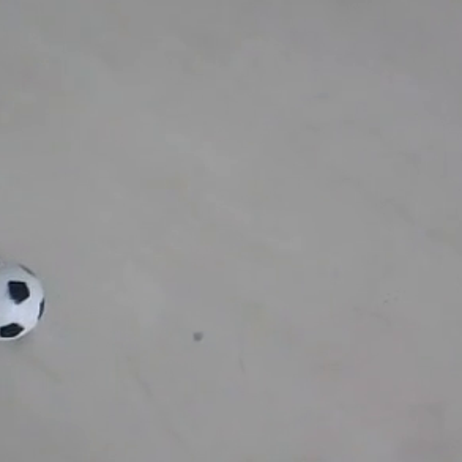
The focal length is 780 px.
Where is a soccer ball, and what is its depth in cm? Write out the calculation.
Location: (2, 298)
Opposite edges: (2, 262), (2, 339)
Size in the image = 339 − 262 = 77 px
True size ≈ 3.2 cm
Distance from the camera = focal length × true size ÷ size in the image = 780 × 3.2 ÷ 77 = 32.4 cm
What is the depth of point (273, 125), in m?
0.390
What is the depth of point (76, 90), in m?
0.388
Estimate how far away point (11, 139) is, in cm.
37.8
